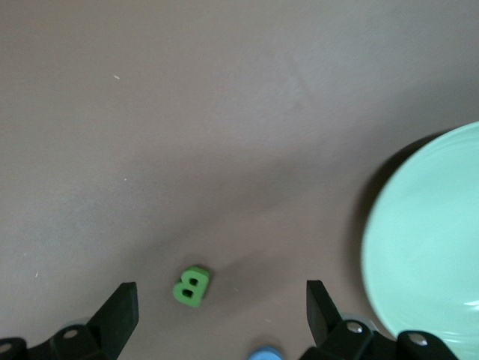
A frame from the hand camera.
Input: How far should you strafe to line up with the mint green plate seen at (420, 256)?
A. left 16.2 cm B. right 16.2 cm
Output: B
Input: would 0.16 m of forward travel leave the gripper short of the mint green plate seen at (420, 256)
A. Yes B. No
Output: B
